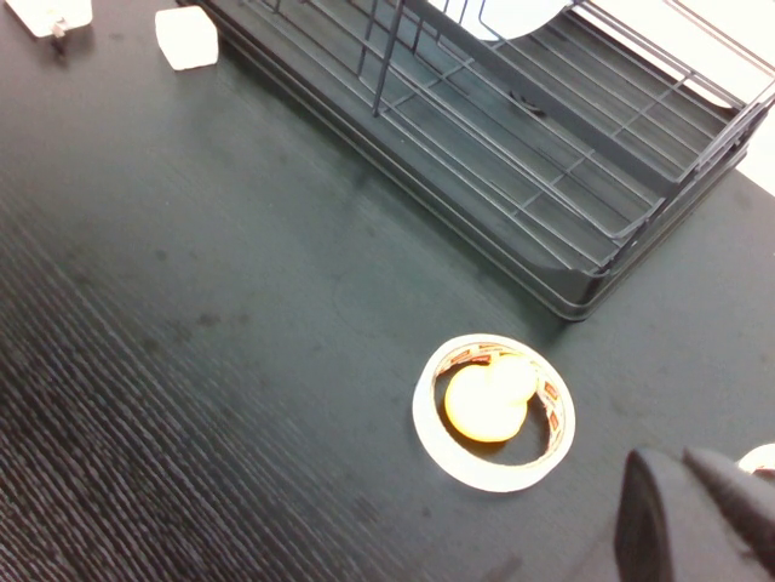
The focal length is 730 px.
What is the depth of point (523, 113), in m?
0.586
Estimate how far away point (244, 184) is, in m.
0.494
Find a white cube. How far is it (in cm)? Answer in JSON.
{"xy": [187, 36], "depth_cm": 54.6}
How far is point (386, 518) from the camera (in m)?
0.384
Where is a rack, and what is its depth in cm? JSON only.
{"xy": [520, 159], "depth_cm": 55.6}
